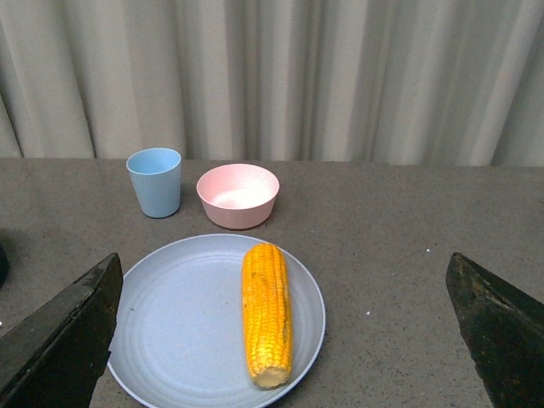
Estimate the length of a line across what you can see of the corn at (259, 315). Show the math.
Real span ~ 4.6 cm
Endpoints: (242, 316), (290, 314)
Span in pixels = sqrt((290 - 242)**2 + (316 - 314)**2) = 48 px
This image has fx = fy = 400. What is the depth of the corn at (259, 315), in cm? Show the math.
Depth = focal length * real span / span in pixels = 400 * 4.6 / 48 = 38.3 cm
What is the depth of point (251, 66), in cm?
68.0
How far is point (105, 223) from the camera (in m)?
0.576
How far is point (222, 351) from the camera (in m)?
0.386
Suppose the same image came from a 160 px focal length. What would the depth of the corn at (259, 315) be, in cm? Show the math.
Depth = focal length * real span / span in pixels = 160 * 4.6 / 48 = 15.3 cm
